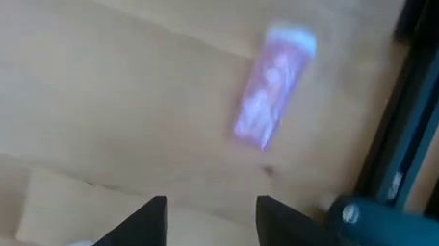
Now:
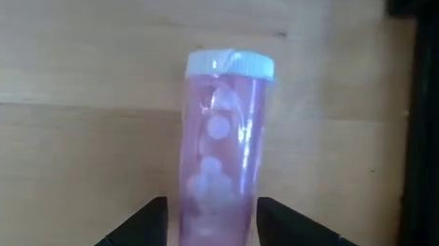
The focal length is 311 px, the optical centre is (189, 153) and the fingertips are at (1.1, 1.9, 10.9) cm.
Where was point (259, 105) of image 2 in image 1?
[301, 67]
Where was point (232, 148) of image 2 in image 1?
[277, 89]
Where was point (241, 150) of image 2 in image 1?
[281, 91]
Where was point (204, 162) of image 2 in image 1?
[259, 93]
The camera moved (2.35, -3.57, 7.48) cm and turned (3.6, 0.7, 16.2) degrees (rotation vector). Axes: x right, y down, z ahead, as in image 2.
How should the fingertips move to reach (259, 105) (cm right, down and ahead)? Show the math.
Same point in image 1: (301, 67)
Lens distortion: small
Without the rotation = (301, 67) rotated by (-3.6, -0.7, -16.2) degrees = (270, 61)
Shift in y = 61 − 105 = -44 px
Pixels from centre = 61 − 153 = -92 px
Depth = (focal length × move down − pixels from centre × move ahead) ÷ shift = (311 × (-3.57) − (-92) × 7.48) ÷ (-44) = (-1110.27 − (-688.16)) ÷ (-44) = -422.11 ÷ (-44) = 9.6 cm
Right of the camera = (x − centre x) × depth ÷ focal length = (259 − 189) × 9.6 ÷ 311 = 2.2 cm
Down from the camera = (y − centre y) × depth ÷ focal length = (105 − 153) × 9.6 ÷ 311 = -1.5 cm
From the fingertips = (right, down, depth) − fingertips = (2.2, -1.5, 9.6) − (1.1, 1.9, 10.9) = (1.1, -3.4, -1.3) cm
Is that point where the fingertips would close? no
